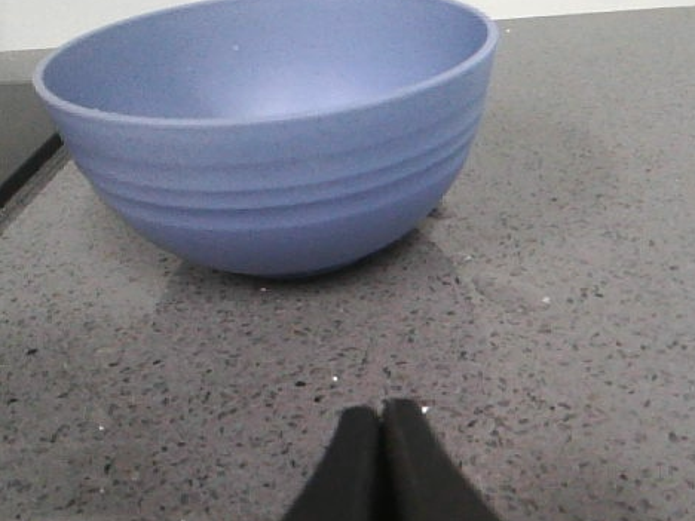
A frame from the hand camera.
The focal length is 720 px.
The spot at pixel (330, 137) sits 18.7 cm from the camera.
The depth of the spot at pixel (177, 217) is 20.9 cm.
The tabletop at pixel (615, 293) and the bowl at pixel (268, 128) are 12.4 cm apart.
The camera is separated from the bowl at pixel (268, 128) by 18.2 cm.
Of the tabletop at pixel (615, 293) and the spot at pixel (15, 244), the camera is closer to the tabletop at pixel (615, 293).
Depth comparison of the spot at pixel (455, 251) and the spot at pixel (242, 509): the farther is the spot at pixel (455, 251).
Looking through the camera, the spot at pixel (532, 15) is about 53.2 cm away.
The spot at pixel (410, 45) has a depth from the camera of 28.7 cm.
